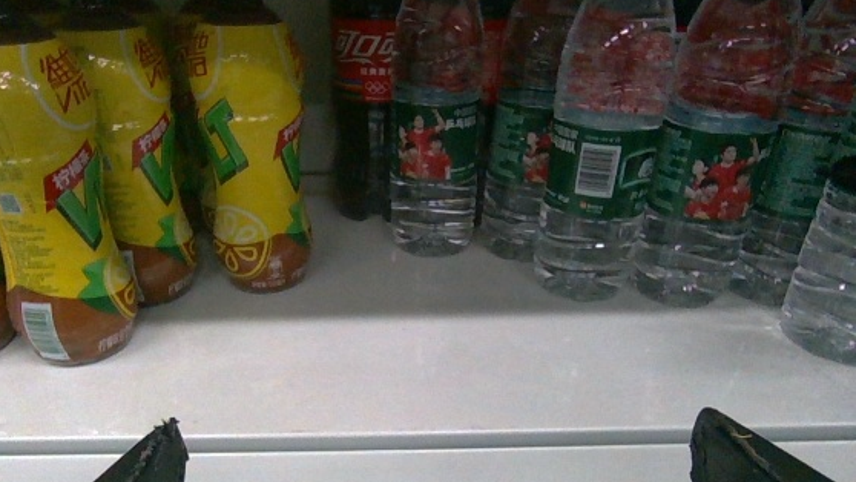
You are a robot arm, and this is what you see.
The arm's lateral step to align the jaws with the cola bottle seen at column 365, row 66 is 1.6 cm left.
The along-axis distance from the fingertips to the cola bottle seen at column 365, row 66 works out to 41.1 cm.
